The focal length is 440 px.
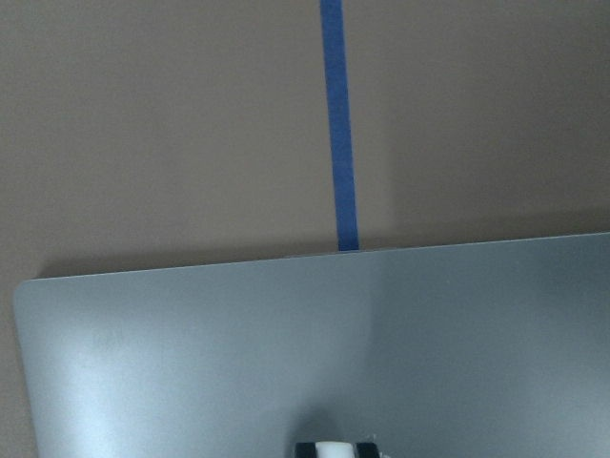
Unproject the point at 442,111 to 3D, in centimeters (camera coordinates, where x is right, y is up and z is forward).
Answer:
(6.4, 5.6, 20.6)

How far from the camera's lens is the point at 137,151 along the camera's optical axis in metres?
0.21

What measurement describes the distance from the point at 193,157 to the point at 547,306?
180 millimetres

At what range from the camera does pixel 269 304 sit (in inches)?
8.16

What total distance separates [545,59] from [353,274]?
0.13 metres

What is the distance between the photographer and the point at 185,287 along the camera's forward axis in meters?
0.21

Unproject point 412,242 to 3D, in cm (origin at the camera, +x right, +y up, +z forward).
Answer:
(5.1, -0.5, 21.2)

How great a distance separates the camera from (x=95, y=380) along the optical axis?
20.9cm

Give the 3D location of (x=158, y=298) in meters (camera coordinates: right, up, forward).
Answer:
(-0.068, -0.031, 0.206)

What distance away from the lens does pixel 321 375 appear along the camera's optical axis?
0.690 feet

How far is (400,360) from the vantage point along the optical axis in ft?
0.69

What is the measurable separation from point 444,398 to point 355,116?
5.51 inches

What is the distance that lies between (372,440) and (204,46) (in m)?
0.20

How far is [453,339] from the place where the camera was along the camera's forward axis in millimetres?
210

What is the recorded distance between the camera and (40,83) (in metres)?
0.20

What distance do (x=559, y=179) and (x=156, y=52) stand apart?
197 mm

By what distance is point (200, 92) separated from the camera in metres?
0.20

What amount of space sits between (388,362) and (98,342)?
13.7 centimetres
